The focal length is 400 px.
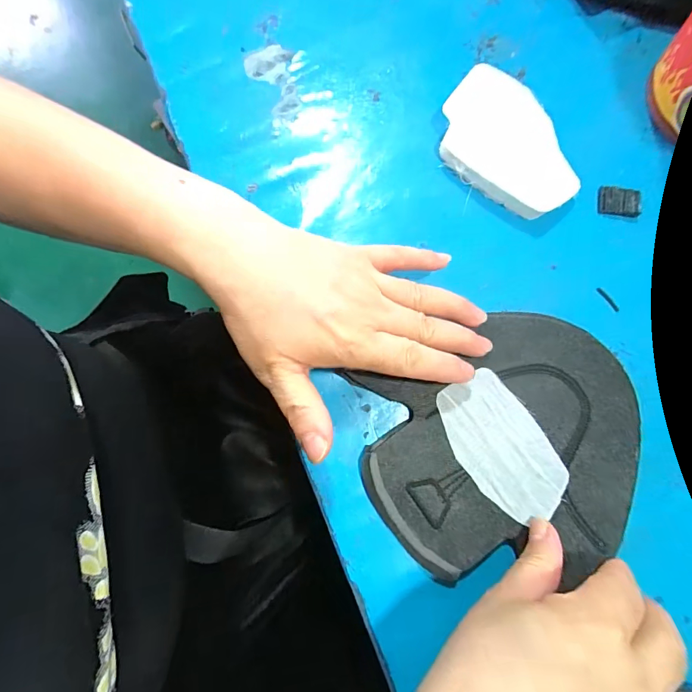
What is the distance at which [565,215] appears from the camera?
28.1 cm

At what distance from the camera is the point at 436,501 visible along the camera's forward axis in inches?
9.35

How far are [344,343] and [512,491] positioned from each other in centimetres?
13.7

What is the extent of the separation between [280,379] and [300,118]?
20.0 cm

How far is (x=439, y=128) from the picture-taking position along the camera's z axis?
0.958 ft

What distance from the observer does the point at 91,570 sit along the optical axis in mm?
174

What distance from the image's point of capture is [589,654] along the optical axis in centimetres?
16.0

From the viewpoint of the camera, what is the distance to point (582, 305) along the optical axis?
0.889 ft

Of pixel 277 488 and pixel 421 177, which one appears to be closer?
pixel 421 177

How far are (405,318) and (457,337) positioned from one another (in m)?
0.035

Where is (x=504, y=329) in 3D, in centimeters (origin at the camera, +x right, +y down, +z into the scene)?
(10.3, -1.1, 26.2)

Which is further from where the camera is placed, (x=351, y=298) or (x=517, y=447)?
(x=517, y=447)

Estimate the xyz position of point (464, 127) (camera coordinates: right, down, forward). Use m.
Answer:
(0.081, -0.149, 0.275)

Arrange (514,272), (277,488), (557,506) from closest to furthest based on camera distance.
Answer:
(557,506) < (514,272) < (277,488)

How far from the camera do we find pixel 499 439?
0.245m

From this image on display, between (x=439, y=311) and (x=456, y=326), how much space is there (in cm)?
1.4

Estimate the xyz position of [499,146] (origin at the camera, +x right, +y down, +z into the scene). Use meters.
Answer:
(0.105, -0.136, 0.274)

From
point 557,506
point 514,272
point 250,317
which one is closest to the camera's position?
point 250,317

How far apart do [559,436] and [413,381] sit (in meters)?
0.096

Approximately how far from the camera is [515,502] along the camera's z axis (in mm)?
240

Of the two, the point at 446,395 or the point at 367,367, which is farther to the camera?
the point at 446,395

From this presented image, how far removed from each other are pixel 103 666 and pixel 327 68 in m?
0.375

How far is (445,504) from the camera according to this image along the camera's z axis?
23.7 cm
